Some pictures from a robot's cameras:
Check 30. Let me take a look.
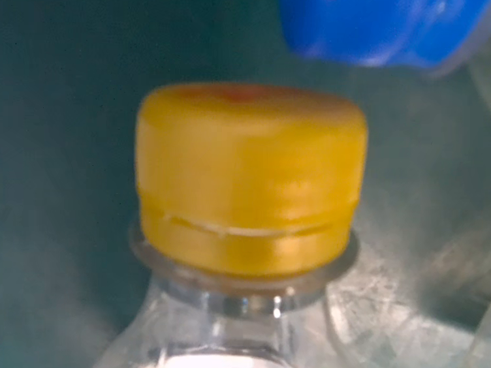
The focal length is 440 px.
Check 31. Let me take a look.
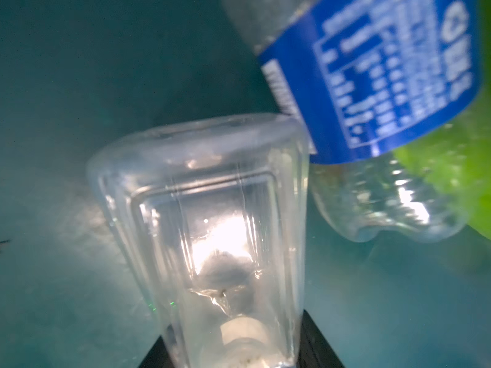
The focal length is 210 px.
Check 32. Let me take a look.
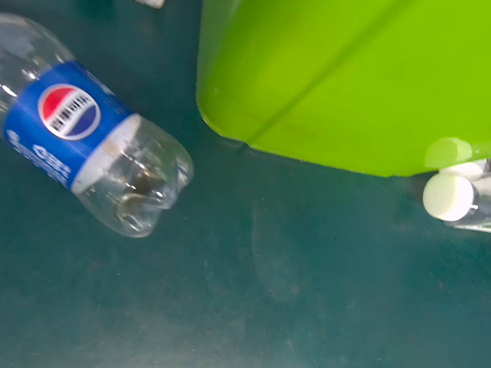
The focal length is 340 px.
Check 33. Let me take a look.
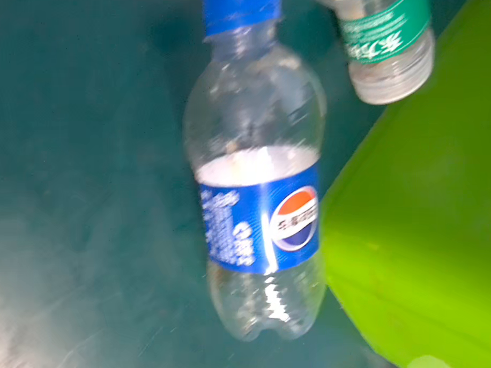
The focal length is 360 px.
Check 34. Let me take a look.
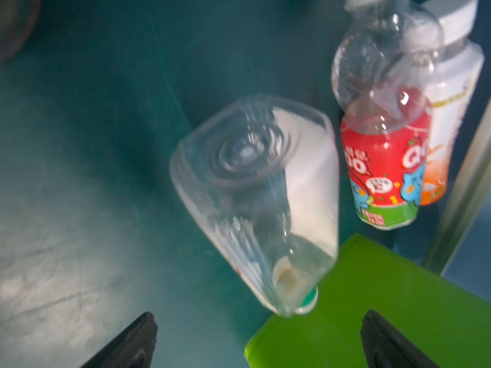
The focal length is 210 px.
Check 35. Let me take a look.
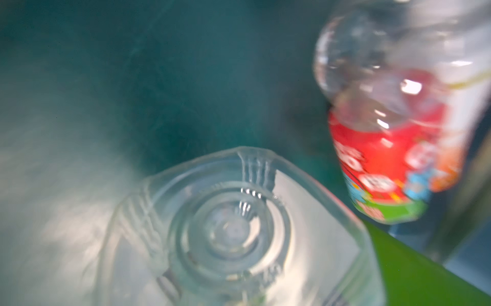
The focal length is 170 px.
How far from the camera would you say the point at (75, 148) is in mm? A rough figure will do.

75

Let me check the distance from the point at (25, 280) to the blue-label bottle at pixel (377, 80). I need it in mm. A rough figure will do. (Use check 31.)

168

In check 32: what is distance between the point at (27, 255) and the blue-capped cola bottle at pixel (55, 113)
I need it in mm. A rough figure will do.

89

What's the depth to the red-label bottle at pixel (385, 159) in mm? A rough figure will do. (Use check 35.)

109

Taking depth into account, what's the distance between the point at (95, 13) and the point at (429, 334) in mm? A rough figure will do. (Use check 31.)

339

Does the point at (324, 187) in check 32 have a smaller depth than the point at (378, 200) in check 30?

no

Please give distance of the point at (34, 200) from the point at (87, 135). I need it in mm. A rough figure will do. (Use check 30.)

18

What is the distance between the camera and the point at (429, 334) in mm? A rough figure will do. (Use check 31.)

205

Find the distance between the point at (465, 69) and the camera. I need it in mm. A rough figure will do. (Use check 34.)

148

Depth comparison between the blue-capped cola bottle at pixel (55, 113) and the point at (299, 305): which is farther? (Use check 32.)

point at (299, 305)

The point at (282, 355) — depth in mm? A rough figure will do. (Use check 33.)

280

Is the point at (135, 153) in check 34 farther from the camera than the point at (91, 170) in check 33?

no

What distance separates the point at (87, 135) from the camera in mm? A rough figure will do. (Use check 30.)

88

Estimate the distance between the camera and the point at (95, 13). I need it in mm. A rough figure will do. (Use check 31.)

79

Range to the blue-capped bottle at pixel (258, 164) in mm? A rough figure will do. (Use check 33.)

160

